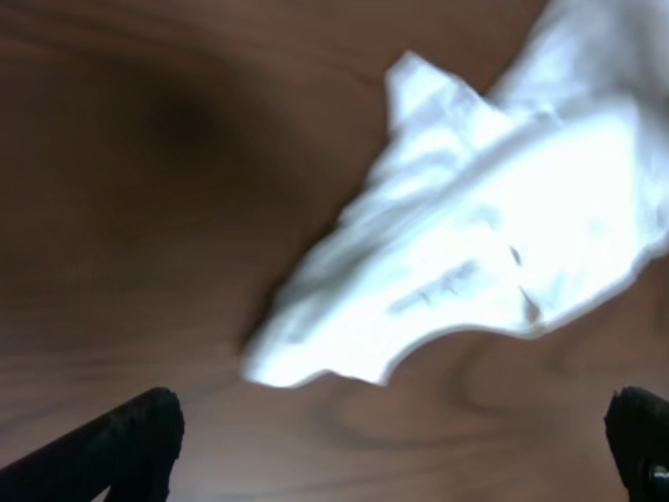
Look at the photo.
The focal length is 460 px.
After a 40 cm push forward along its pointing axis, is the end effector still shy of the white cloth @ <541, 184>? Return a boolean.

false

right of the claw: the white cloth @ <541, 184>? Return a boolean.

true

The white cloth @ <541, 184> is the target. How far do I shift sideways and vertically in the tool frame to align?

12.2 cm right and 4.9 cm down

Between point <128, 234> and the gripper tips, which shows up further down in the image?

the gripper tips

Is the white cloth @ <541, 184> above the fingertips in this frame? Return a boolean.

true

